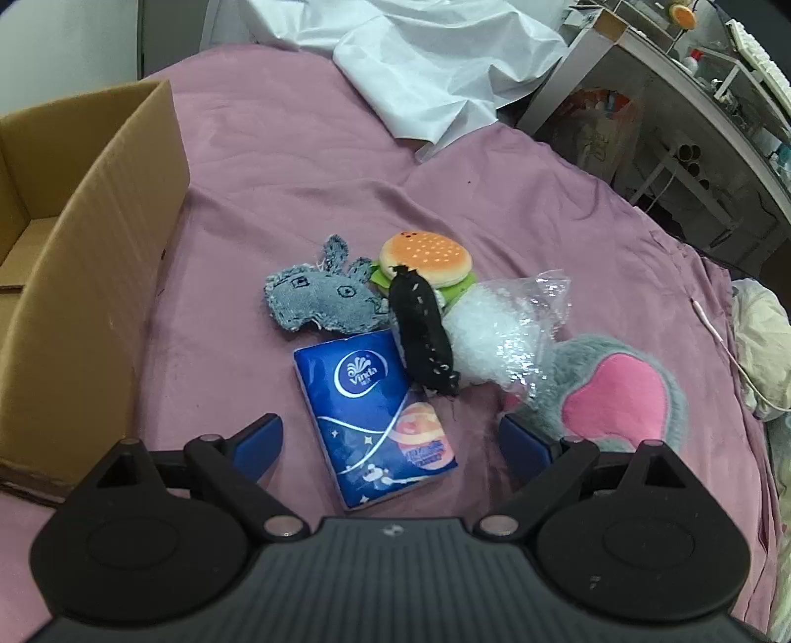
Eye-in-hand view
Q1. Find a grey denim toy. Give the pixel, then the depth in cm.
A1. (322, 297), 17.0cm

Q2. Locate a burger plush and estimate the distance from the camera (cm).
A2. (428, 257), 19.0cm

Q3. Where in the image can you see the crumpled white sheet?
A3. (435, 65)

